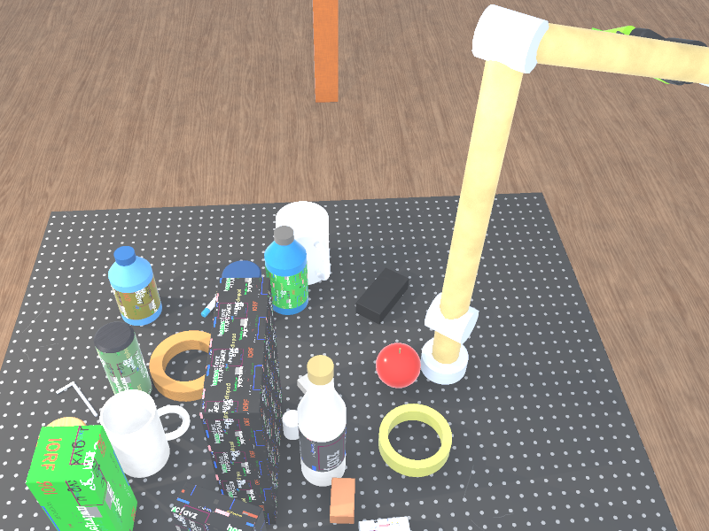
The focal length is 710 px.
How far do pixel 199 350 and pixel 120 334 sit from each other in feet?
0.560

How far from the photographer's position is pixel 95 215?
51.48 inches

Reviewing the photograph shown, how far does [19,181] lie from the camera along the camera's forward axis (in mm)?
2358

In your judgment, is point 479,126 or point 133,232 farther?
point 133,232

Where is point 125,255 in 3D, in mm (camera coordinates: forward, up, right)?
(1054, 15, -339)

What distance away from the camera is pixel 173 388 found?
102.1 cm

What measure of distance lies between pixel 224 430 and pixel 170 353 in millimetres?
367

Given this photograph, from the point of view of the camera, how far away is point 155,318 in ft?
3.735

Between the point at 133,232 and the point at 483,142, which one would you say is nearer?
the point at 483,142

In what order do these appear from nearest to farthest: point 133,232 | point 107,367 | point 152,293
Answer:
point 107,367, point 152,293, point 133,232

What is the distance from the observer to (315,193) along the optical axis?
2343mm

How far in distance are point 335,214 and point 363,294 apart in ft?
0.744

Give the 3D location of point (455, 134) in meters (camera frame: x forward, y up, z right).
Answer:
(2.584, 0.477, 0.368)

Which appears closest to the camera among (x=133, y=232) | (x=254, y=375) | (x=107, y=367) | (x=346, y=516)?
(x=254, y=375)

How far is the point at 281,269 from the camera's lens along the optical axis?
3.524 ft

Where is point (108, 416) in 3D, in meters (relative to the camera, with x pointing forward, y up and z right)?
(0.917, -0.195, -0.317)

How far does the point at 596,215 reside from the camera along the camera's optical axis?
7.514 ft

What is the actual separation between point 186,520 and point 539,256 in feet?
2.517

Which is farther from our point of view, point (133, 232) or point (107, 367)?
point (133, 232)

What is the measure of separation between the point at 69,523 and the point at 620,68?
0.794 m

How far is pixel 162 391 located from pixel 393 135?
5.647 feet

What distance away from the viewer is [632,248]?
7.181ft

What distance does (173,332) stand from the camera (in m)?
1.123
